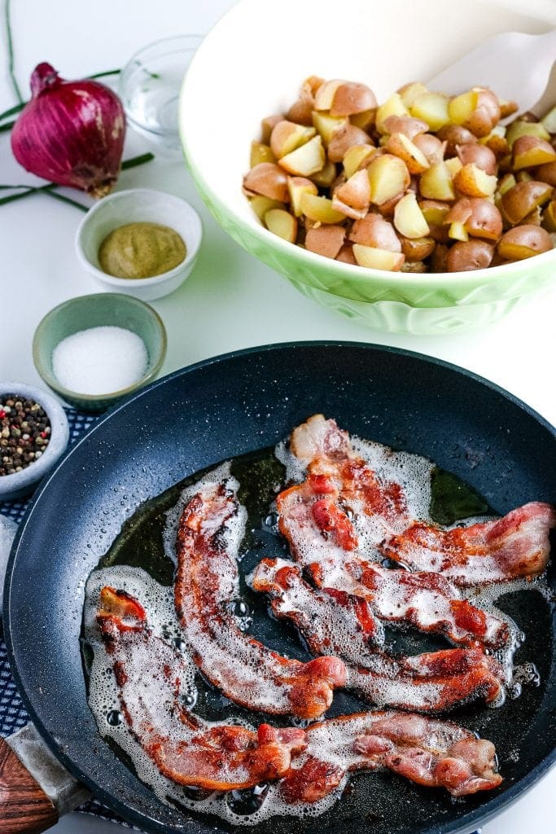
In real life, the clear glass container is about 6.8 cm long.
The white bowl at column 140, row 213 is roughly 7.8 cm across.
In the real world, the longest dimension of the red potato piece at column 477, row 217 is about 3.0 cm.
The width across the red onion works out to 7.2 cm.
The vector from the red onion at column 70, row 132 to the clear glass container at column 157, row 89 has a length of 10.3 cm.
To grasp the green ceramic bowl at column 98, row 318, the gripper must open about 7.7 cm.
